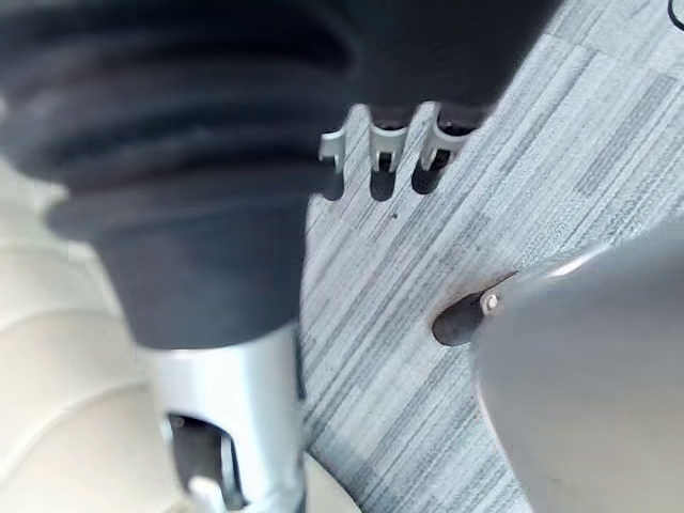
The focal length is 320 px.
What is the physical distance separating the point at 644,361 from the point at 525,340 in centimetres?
4.7

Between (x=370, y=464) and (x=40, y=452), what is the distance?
435 millimetres

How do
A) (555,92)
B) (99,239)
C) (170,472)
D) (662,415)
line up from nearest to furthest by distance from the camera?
(99,239) → (662,415) → (170,472) → (555,92)

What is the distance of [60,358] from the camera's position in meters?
0.43

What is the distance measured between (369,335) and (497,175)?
33.2 cm

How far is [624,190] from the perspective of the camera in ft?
1.46

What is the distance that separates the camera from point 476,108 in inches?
3.33

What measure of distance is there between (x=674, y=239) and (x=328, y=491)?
1.929 ft

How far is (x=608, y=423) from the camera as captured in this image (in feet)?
0.34

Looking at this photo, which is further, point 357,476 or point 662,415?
point 357,476

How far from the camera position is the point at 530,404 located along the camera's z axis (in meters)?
0.13

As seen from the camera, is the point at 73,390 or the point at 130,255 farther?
the point at 73,390

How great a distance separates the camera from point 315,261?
615mm

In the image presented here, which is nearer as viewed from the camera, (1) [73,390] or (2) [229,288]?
(2) [229,288]

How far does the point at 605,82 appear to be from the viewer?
46.6 cm

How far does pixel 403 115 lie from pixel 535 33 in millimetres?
42

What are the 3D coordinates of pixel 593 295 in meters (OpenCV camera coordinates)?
(0.077, 0.008, 0.095)

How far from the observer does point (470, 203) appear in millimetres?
519

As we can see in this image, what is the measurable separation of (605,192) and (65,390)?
30.43 inches

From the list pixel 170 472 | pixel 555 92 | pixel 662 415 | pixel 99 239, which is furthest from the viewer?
pixel 555 92

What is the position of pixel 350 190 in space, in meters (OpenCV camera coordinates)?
(0.030, -0.148, 0.606)

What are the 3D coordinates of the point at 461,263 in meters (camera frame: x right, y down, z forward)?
(0.203, -0.009, 0.513)

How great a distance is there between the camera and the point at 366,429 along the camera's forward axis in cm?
53.1
